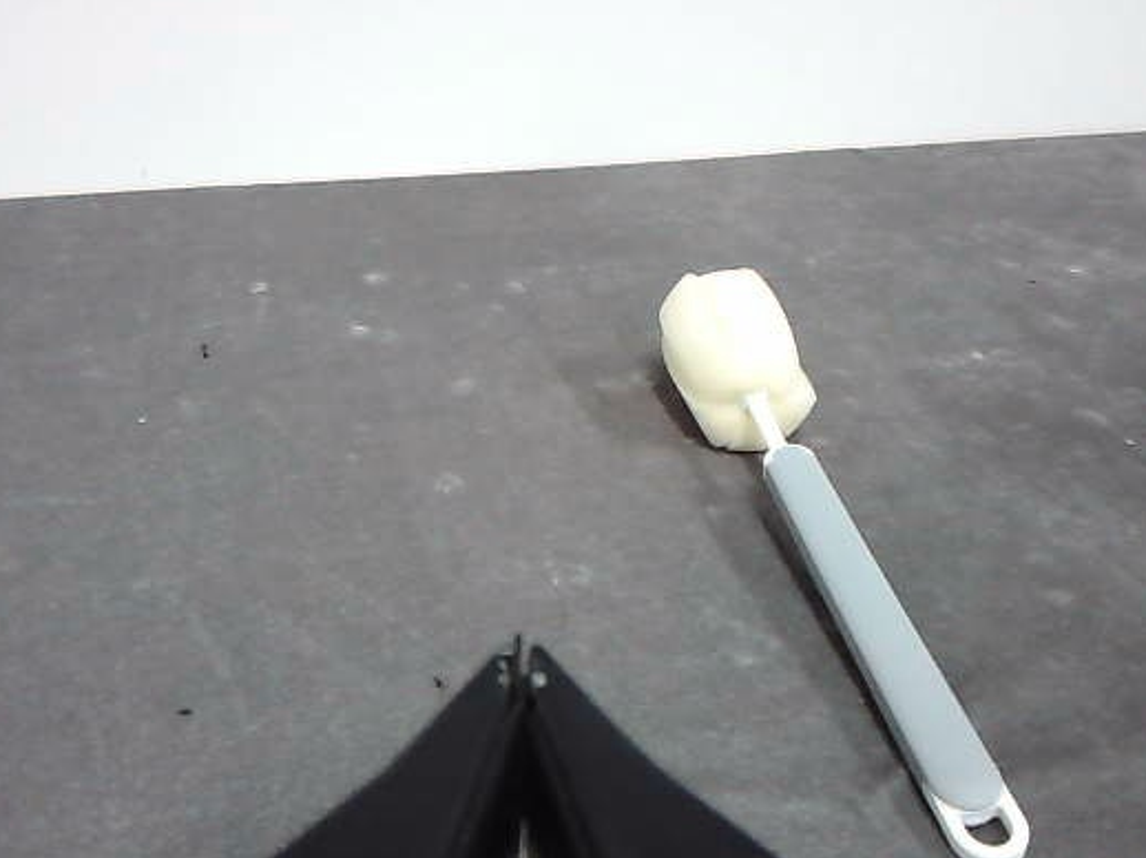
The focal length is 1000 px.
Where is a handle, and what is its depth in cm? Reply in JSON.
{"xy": [954, 768], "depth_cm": 25.6}
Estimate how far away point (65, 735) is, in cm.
27.7
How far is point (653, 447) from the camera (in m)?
0.412
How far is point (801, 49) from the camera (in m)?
0.752
